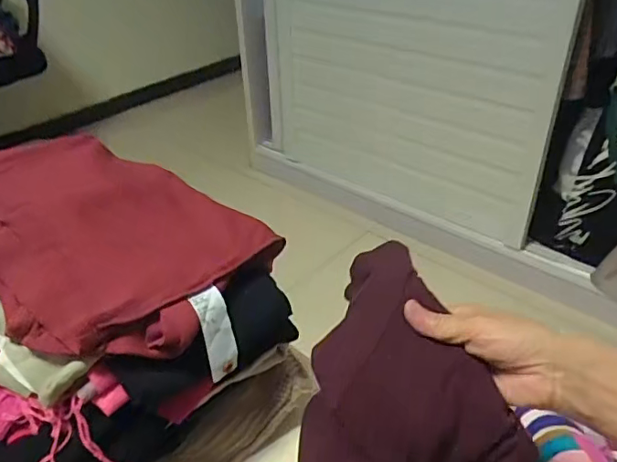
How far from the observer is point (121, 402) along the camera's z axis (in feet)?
1.391

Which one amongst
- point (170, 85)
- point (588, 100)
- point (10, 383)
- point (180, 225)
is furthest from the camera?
point (170, 85)

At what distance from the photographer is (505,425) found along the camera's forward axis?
374 millimetres

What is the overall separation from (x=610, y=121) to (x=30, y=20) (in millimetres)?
1706

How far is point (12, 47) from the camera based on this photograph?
161.1 centimetres

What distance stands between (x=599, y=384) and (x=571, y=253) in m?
1.155

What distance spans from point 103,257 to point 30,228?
8.2 cm

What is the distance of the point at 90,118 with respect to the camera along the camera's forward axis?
2.381 meters

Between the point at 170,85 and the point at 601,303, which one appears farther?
the point at 170,85

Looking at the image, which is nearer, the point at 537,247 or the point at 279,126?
the point at 537,247

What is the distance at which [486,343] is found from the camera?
377 mm

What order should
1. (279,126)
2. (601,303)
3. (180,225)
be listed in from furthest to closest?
(279,126) → (601,303) → (180,225)

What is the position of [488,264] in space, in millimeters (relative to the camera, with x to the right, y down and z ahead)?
(506, 94, 1518)

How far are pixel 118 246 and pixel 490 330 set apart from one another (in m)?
0.327

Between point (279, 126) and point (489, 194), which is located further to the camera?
point (279, 126)

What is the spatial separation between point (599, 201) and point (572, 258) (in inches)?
6.66

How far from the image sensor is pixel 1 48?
1570 mm

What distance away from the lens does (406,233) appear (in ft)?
5.554

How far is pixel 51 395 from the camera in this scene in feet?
1.335

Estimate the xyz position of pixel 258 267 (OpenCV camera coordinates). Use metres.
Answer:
(-0.050, 0.035, 0.522)

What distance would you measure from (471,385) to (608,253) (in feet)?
3.739

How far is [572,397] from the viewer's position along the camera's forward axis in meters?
0.359

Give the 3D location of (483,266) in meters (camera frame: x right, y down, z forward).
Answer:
(0.493, 0.100, 1.525)
